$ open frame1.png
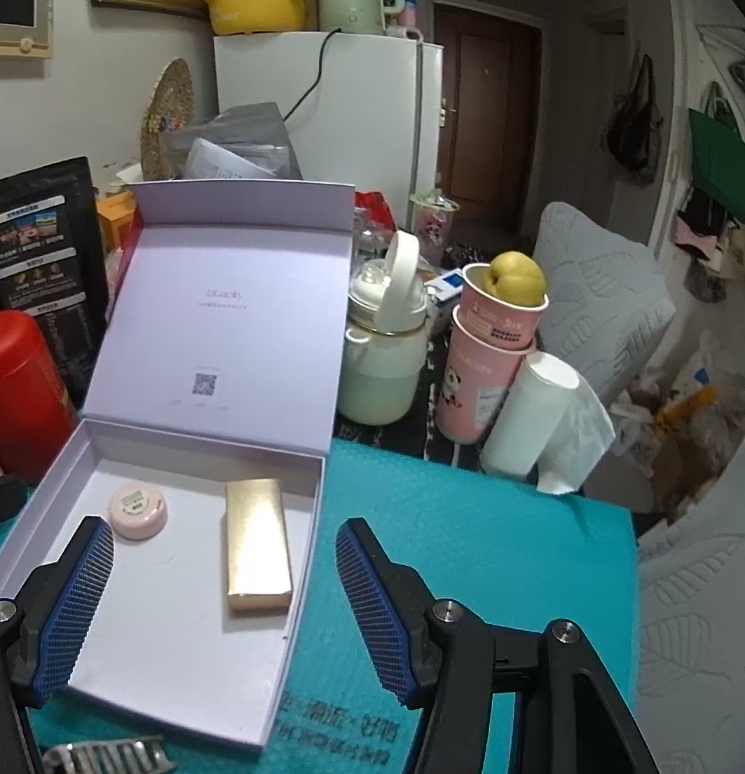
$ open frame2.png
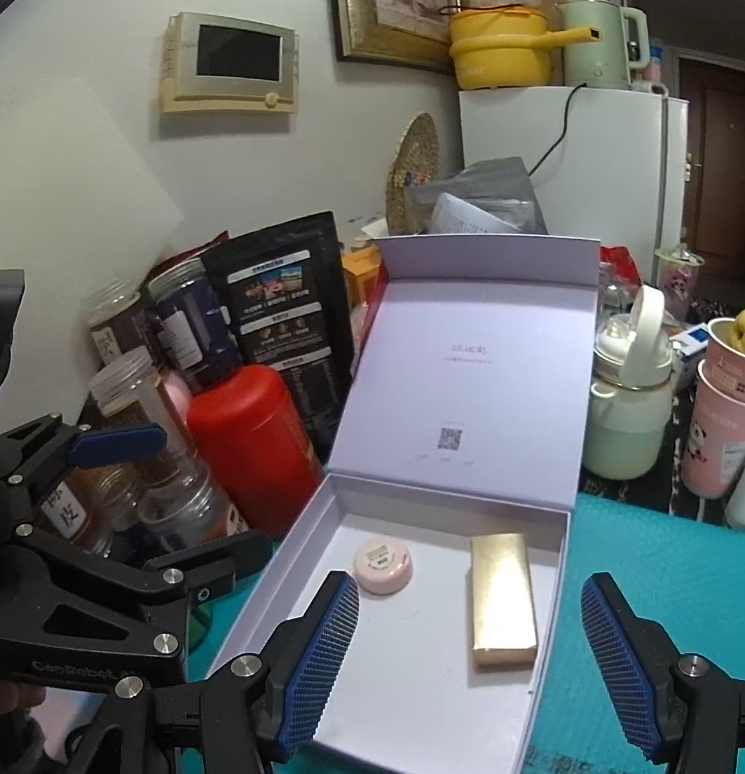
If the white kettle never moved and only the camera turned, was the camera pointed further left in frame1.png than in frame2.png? no
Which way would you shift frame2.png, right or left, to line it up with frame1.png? left
